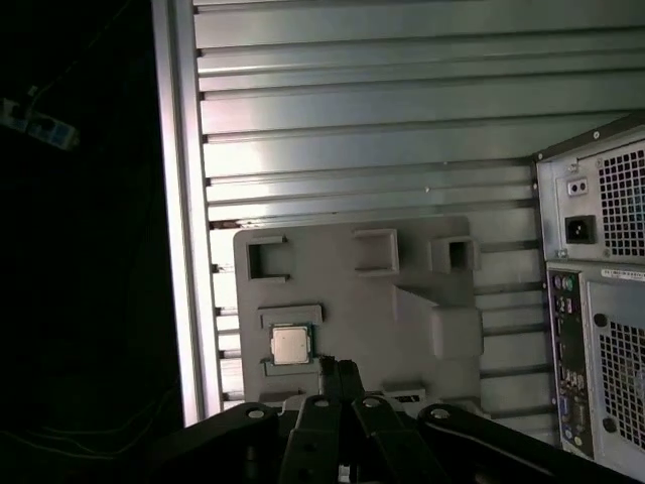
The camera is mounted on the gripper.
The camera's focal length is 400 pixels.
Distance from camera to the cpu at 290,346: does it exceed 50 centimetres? No
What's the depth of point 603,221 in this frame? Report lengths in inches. Approx. 12 inches
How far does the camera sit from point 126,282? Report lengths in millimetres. Approx. 1188 millimetres
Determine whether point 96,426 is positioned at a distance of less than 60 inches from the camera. Yes
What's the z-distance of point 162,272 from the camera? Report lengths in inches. Approx. 47 inches
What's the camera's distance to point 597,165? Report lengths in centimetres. Approx. 31 centimetres
